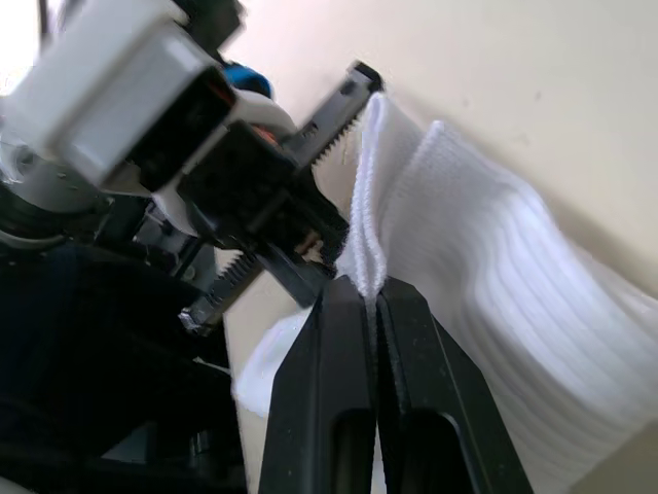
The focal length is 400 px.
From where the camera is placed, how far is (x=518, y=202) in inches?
4.18

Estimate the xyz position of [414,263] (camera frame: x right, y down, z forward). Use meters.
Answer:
(0.025, 0.005, 0.118)

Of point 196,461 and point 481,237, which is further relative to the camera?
point 196,461

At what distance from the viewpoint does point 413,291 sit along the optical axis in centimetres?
7.8

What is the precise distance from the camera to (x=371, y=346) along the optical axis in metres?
0.075

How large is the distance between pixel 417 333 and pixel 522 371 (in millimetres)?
38

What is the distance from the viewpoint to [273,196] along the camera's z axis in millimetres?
132

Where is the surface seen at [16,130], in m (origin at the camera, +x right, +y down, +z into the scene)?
(-0.067, -0.025, 0.086)

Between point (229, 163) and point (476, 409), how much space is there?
0.329 ft

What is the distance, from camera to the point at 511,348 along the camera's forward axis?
0.302ft

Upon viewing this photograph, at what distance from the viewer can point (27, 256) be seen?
23.6 cm

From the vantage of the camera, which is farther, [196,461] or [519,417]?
[196,461]

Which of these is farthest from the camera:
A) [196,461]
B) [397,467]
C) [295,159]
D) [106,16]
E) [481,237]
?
[196,461]

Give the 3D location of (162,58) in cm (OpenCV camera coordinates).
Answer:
(-3.6, -4.0, 8.6)

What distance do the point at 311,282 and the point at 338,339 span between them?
0.068 m

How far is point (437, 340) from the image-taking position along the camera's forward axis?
0.067 m

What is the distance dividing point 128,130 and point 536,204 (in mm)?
100

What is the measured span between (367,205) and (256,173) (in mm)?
45

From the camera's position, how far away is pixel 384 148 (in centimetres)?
11.1

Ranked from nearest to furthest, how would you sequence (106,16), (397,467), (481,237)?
1. (397,467)
2. (106,16)
3. (481,237)

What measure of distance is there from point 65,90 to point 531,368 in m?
0.117

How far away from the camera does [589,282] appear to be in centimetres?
8.7

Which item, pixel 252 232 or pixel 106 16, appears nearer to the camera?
pixel 106 16
